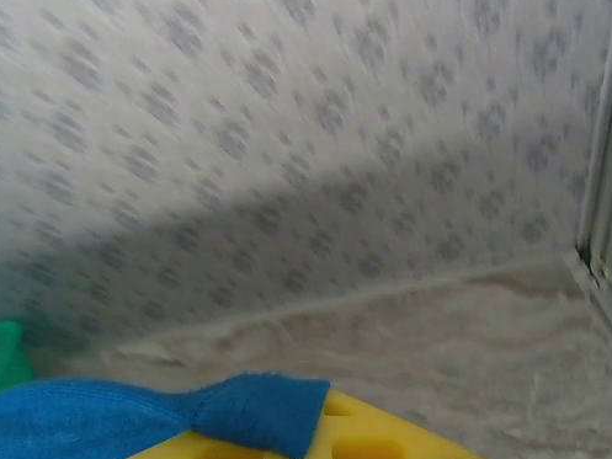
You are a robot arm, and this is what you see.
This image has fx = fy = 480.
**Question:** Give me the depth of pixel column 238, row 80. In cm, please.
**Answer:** 50.3 cm.

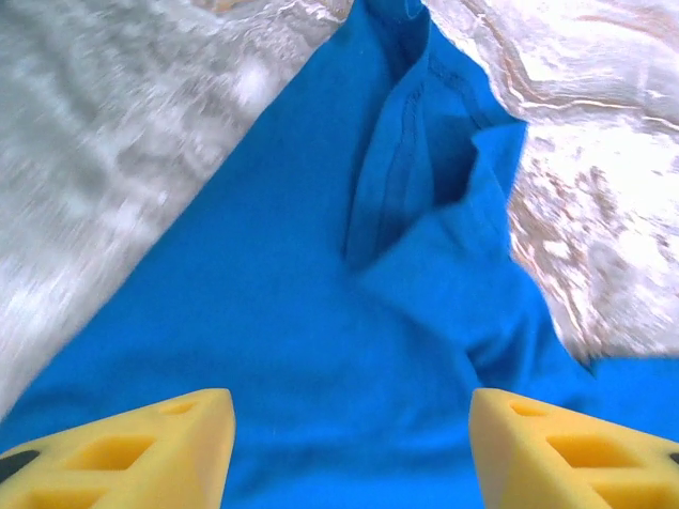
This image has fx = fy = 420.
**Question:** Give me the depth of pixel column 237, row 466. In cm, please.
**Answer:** 14.4 cm.

